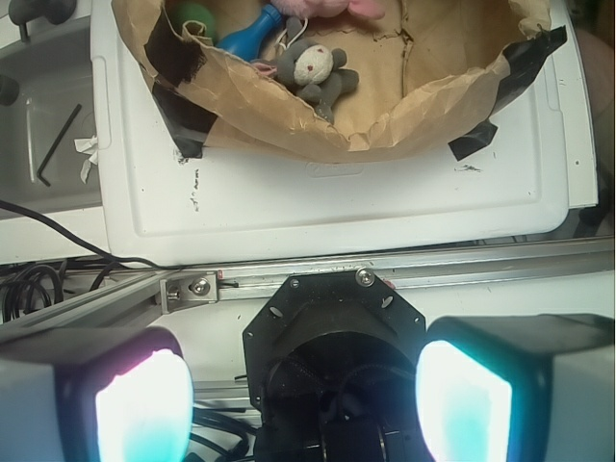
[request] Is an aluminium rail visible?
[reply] Yes
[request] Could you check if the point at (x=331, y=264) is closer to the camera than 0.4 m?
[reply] Yes
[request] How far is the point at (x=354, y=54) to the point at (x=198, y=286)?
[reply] 0.24 m
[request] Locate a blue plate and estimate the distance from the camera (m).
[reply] Not found
